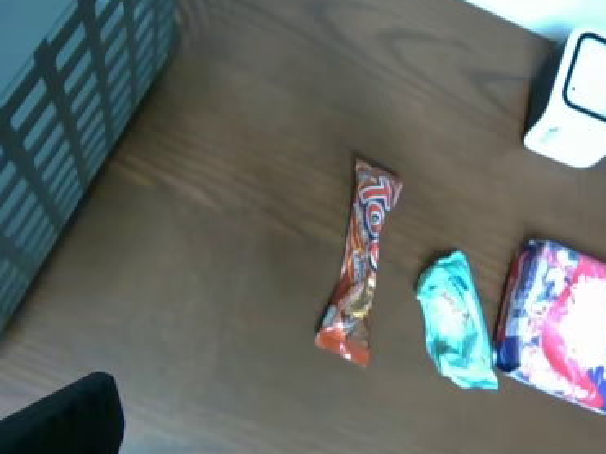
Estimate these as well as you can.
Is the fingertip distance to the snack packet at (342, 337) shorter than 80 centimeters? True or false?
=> True
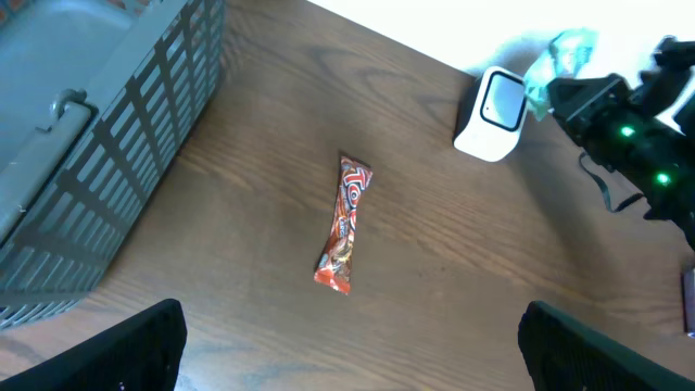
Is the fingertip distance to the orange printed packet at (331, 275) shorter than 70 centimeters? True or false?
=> True
